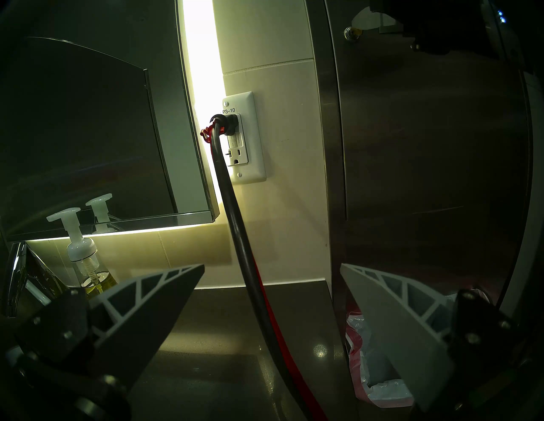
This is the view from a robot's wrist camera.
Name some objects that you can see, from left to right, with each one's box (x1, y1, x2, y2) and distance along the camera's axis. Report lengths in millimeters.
- clear soap dispenser bottle: [47, 208, 117, 298]; 266 mm
- black power cord: [203, 115, 327, 420]; 109 mm
- white electrical outlet: [221, 92, 266, 184]; 282 mm
- pink plastic bag: [346, 312, 414, 408]; 277 mm

